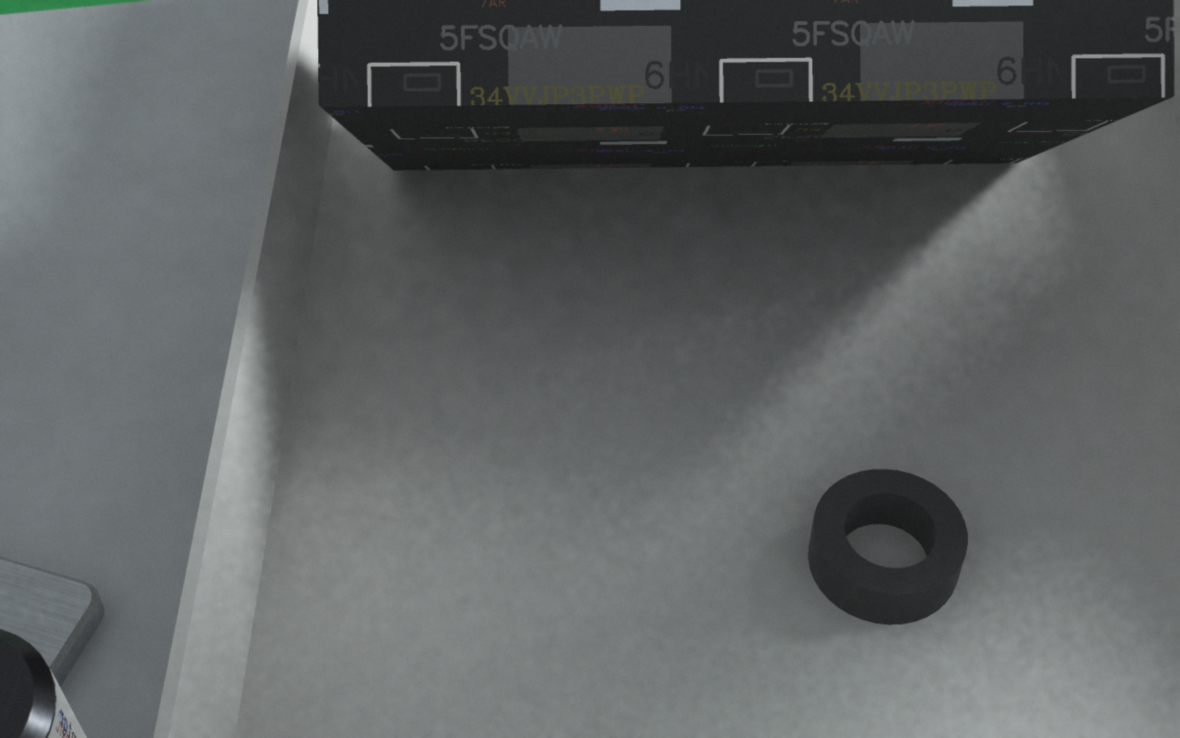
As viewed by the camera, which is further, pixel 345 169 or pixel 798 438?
pixel 345 169

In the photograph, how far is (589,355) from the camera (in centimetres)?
62.1

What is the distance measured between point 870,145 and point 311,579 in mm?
281

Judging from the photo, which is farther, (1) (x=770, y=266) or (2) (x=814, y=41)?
(1) (x=770, y=266)

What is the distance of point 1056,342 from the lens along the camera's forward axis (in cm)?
62.3

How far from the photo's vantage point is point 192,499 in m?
0.579

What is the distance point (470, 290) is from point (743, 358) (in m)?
0.118

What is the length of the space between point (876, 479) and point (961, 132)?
140 millimetres

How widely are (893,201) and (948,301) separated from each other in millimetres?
63

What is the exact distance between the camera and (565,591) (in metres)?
0.547

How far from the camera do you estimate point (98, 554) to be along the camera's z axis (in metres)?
0.563

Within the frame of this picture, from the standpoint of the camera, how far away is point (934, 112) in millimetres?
536

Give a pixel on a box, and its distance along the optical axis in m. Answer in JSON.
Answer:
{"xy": [735, 79], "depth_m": 0.509}

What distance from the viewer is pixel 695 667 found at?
526mm

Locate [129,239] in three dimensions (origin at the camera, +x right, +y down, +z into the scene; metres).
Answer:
(-0.201, -0.057, 0.672)

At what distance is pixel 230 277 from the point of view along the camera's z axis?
0.656 m

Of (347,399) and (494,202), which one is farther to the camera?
(494,202)

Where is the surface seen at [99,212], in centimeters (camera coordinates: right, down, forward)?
(-21.8, -6.9, 68.4)
